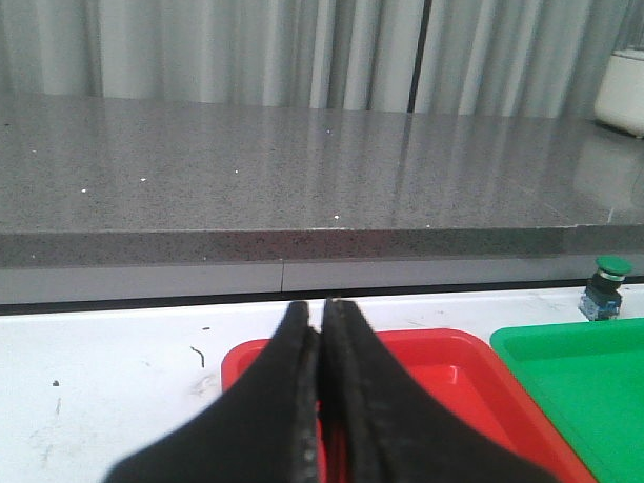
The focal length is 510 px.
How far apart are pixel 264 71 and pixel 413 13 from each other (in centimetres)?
36.1

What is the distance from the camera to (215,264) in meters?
0.590

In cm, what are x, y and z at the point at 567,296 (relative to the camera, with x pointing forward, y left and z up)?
(69.8, -32.9, -7.3)

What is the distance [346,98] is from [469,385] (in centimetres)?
87.1

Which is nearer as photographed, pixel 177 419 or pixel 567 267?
pixel 177 419

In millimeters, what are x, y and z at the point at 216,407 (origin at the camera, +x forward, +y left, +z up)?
(76, 15, -24)

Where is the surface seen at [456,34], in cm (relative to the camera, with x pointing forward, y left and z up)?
(121.7, -32.0, 49.5)

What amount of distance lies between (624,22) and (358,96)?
0.717m

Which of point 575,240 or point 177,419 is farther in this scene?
point 575,240

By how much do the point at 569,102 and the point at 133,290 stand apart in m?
1.241

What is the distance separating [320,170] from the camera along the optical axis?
781 mm

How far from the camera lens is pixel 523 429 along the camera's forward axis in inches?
17.36

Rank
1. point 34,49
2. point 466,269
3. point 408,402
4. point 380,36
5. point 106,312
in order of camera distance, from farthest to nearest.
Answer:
1. point 380,36
2. point 34,49
3. point 466,269
4. point 106,312
5. point 408,402

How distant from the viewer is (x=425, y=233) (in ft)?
2.041

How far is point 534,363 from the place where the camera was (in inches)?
21.75

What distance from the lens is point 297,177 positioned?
2.448ft

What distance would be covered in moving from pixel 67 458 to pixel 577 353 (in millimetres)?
500

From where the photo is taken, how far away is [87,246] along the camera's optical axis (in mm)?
543

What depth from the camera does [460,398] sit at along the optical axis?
19.54 inches

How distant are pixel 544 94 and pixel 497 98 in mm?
137

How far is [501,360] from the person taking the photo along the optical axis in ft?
1.652

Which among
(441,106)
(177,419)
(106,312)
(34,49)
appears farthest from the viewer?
(441,106)

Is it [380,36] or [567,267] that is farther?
[380,36]
